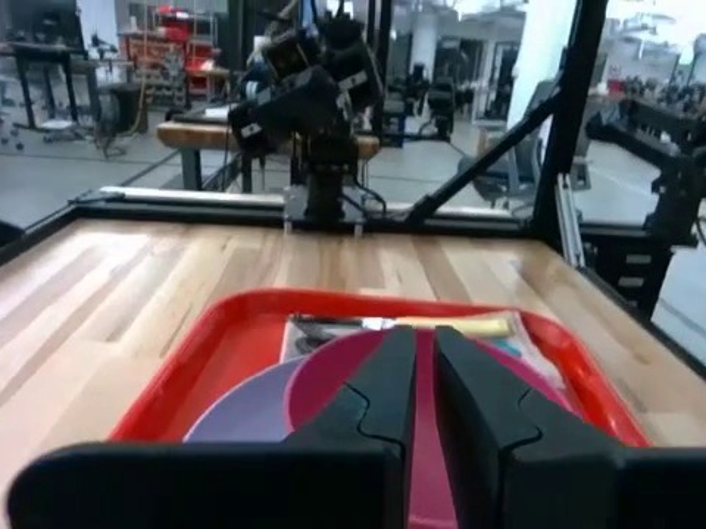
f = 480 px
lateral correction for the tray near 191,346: Left.
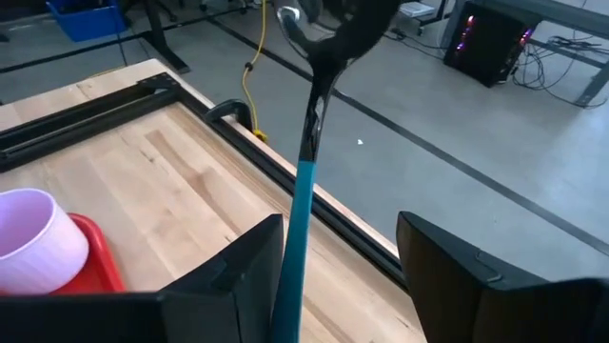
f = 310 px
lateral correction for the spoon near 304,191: Left.
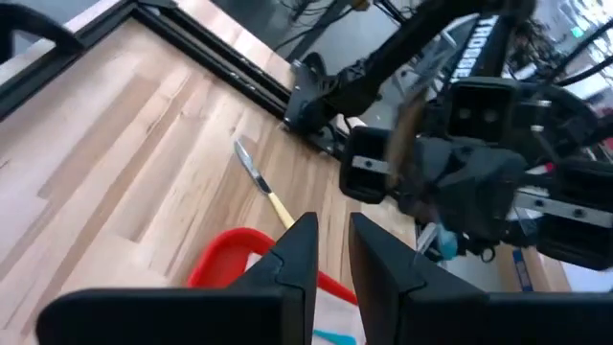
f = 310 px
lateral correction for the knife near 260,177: Left.
